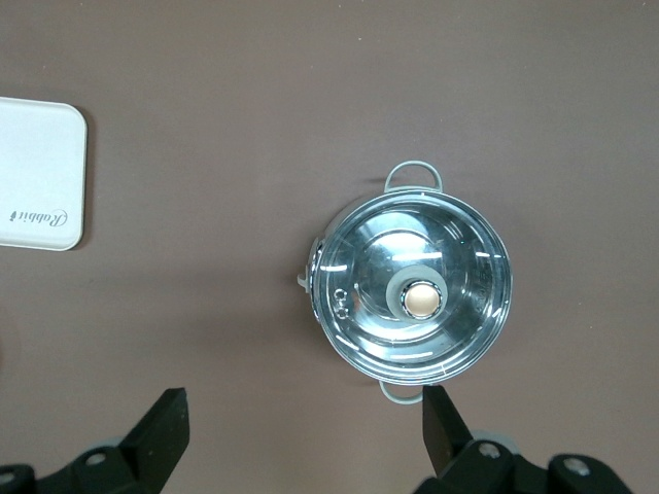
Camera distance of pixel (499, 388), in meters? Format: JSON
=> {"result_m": 0.630}
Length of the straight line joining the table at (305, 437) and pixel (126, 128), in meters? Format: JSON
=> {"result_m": 0.558}
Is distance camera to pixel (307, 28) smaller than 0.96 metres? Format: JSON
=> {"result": true}
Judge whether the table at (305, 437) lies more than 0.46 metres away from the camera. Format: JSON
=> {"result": true}
